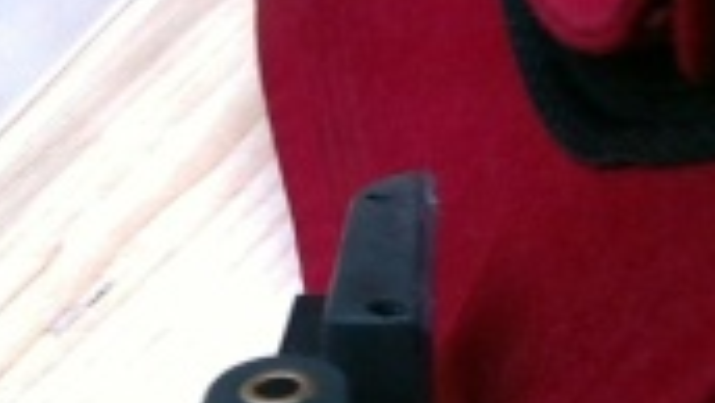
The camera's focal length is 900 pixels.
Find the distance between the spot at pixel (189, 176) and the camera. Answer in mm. 238 millimeters
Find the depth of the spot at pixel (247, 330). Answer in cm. 20.9 centimeters
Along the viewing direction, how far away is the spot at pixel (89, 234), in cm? 23.7 centimeters
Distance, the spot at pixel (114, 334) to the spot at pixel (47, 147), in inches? 2.6 inches
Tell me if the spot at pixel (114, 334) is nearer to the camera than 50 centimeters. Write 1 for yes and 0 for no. 1
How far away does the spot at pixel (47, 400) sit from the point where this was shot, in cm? 21.4 centimeters
